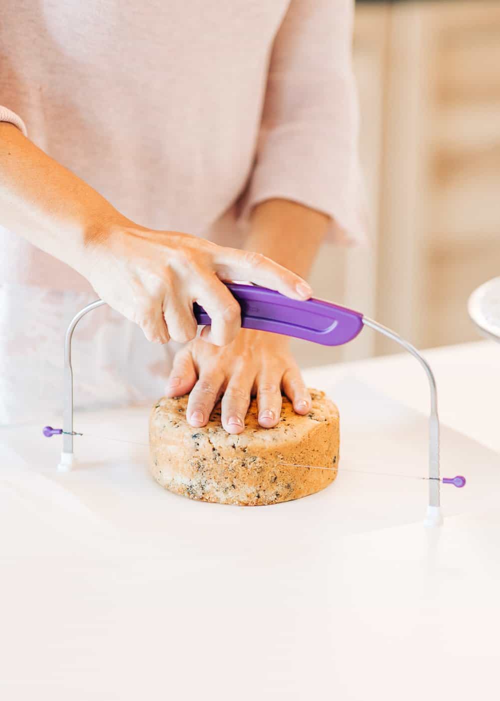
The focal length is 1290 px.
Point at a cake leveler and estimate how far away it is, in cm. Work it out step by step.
Position in the image: (292, 325)
Edge pixels: (68, 332), (432, 381)
Size in pixels = √((432 - 68)² + (381 - 332)²) = 367 px
True size ≈ 28.8 cm
Distance = focal length · true size / size in pixels = 1290 · 28.8 / 367 = 101.2 cm
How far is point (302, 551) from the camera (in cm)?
98.2
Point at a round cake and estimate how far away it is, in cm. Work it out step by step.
Position in the image: (244, 454)
Edge pixels: (151, 456), (337, 453)
Size in pixels = √((337 - 151)² + (456 - 453)²) = 186 px
True size ≈ 15.3 cm
Distance = focal length · true size / size in pixels = 1290 · 15.3 / 186 = 106.1 cm
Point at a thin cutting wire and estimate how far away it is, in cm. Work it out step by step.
Position in the image: (287, 465)
Edge pixels: (63, 431), (435, 479)
Size in pixels = √((435 - 63)² + (479 - 431)²) = 375 px
True size ≈ 30.8 cm
Distance = focal length · true size / size in pixels = 1290 · 30.8 / 375 = 106.0 cm
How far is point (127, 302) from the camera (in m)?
1.006
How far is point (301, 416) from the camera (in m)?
1.095
